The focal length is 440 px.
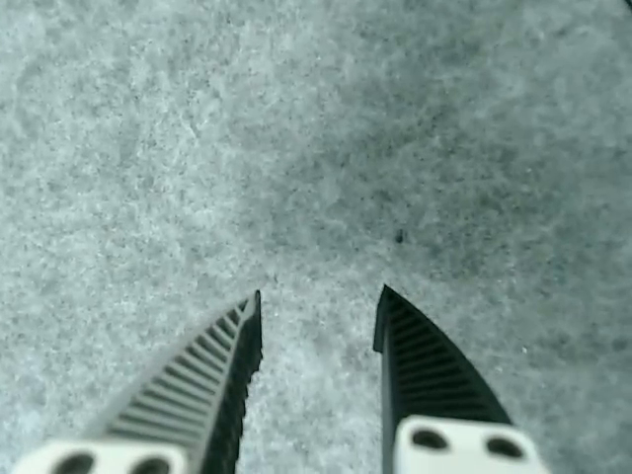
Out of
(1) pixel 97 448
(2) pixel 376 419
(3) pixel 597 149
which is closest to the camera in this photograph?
(1) pixel 97 448

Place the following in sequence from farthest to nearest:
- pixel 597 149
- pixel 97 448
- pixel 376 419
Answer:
1. pixel 376 419
2. pixel 597 149
3. pixel 97 448

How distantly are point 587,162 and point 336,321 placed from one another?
0.288ft

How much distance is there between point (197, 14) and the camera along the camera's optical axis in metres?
0.137

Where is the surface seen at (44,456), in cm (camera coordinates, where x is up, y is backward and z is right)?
(-3.4, -6.8, -4.1)

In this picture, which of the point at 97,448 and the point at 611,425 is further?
the point at 611,425

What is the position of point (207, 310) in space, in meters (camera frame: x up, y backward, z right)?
(-0.025, -0.151, -0.036)

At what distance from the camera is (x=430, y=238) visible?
137mm

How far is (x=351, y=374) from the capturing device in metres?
0.147

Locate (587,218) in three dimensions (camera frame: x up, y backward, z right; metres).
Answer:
(0.005, -0.130, 0.079)

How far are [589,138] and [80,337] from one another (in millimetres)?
176

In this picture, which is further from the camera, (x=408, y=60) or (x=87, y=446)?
(x=408, y=60)

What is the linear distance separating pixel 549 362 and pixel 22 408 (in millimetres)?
186

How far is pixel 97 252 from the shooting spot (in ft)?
0.502

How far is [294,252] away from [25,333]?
0.104 meters

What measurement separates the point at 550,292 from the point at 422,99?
70 mm

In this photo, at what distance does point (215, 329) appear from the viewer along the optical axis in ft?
0.353

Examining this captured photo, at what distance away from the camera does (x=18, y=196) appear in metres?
0.154

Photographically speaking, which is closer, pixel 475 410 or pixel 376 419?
pixel 475 410

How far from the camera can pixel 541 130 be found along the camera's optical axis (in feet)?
0.422

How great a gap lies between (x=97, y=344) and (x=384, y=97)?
0.128 metres

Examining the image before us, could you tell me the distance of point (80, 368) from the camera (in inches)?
6.34

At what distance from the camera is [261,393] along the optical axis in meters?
0.152
